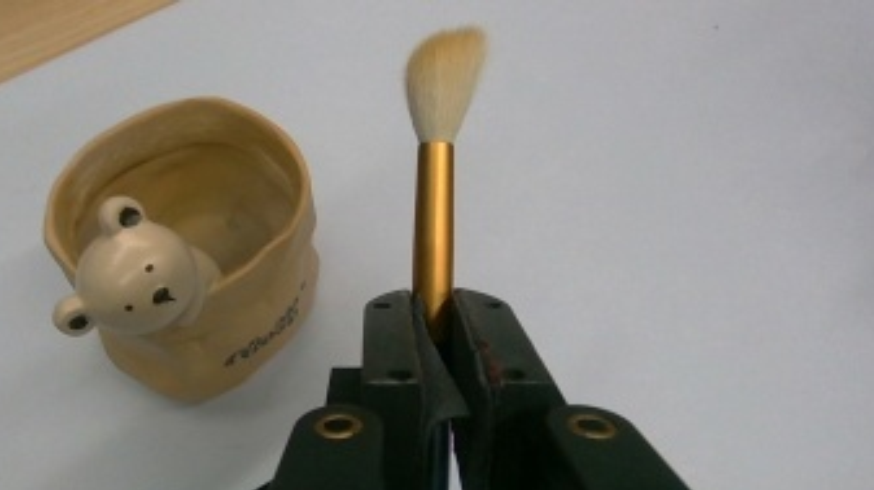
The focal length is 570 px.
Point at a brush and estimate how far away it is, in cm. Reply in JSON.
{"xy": [447, 58], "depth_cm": 11.3}
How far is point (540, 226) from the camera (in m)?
0.267
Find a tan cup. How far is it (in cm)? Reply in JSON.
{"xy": [206, 278], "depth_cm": 15.3}
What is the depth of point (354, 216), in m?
0.260
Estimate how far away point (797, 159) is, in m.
0.298
